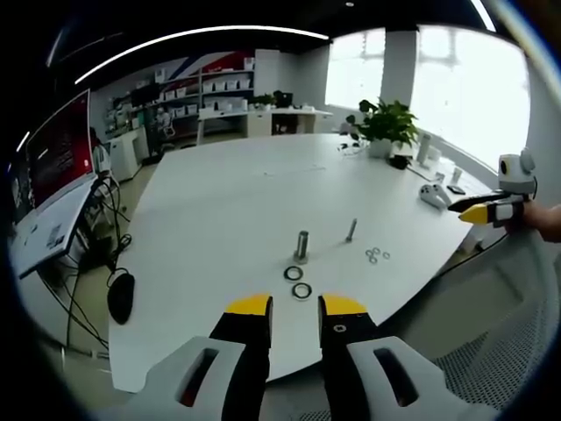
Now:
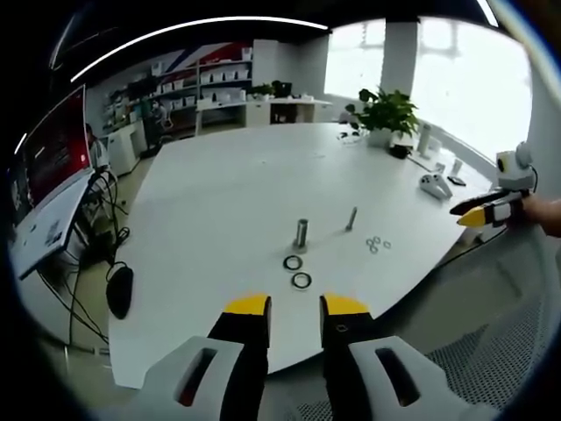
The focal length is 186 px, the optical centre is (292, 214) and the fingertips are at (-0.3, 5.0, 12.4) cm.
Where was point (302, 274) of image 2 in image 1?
[302, 284]
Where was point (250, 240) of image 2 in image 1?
[251, 251]
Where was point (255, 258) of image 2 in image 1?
[256, 268]
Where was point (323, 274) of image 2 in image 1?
[323, 284]
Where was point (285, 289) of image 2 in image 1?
[286, 299]
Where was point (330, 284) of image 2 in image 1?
[330, 291]
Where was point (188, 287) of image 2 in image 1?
[189, 294]
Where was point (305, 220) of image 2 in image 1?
[306, 232]
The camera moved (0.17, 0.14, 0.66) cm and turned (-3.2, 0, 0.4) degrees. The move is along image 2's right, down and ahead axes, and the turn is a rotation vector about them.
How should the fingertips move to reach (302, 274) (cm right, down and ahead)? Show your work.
Match in image 1: (302, 284)
Lens distortion: small
With the camera's turn undone = (302, 284) rotated by (3.2, 0, -0.4) degrees = (302, 272)
Shift in y = 272 - 274 = -2 px, too small to triangulate
Estimated depth ≈ 31.7 cm
Right of the camera ≈ 1.7 cm
Down from the camera ≈ 10.7 cm
Offset = (right, down, depth) - fingertips = (1.7, 10.7, 31.7) - (-0.3, 5.0, 12.4) = (2.0, 5.7, 19.3) cm
Would the fingertips close on that exact spot? no
